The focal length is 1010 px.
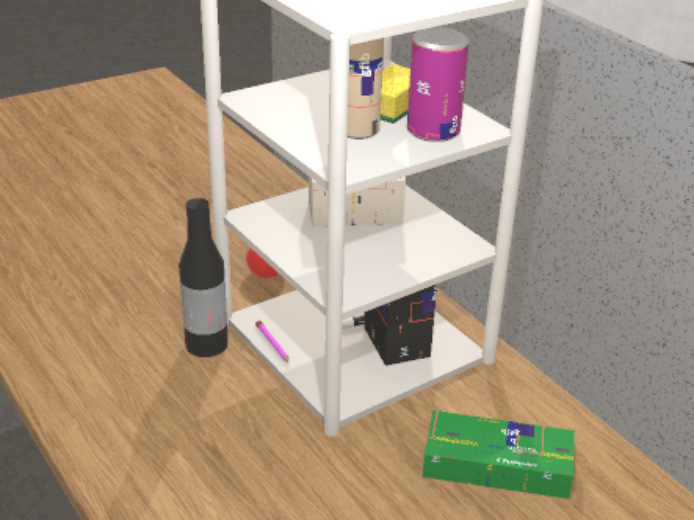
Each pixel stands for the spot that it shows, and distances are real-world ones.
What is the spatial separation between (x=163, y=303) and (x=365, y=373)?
34.6 centimetres

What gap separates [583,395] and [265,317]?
2.113 ft

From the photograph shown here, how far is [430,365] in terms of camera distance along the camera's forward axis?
4.623ft

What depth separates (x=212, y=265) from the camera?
53.51 inches

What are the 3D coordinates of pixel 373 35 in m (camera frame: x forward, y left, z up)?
(1.042, -0.028, 0.230)

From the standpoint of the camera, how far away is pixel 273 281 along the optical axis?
5.228 feet

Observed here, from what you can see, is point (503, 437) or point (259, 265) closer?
point (503, 437)

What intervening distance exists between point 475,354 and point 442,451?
0.239 meters

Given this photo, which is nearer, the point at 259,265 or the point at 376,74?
the point at 376,74

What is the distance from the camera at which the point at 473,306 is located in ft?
6.612

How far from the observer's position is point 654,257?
155.4cm

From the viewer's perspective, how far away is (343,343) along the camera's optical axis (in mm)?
1447

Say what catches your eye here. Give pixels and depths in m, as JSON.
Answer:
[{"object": "box", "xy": [500, 455], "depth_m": 1.222}, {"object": "bottle", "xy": [202, 285], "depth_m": 1.365}, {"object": "can", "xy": [437, 83], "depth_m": 1.171}]

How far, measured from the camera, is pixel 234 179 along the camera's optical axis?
186.4 centimetres

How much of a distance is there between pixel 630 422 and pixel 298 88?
32.87 inches

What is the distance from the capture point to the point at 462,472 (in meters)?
1.225

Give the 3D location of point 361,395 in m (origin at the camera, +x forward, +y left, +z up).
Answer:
(1.354, -0.019, -0.182)
